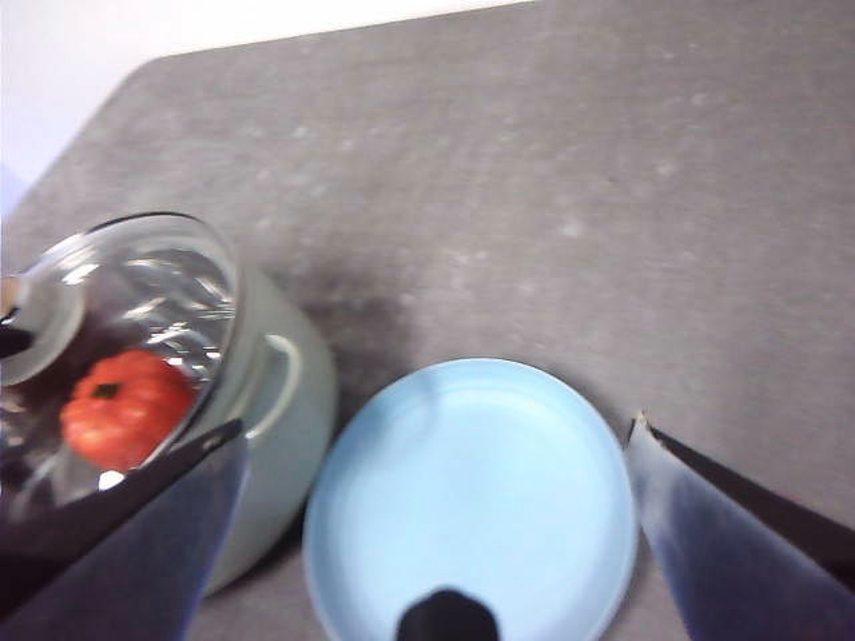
Q1. I want to touch the plate near (472, 500). How should I move, in my own frame? Reply in plain English.
A1. 2.2 cm right, 17.1 cm down and 19.7 cm forward in the hand's frame.

Q2. Should you shift left or right to be lined up with the steamer near (274, 399)? Tell me briefly.
A2. Left, as far as I can tell.

Q3. Compute the depth of the steamer near (274, 399) in camera coordinates. Answer in a sentence.
A3. It's 34.5 cm away.

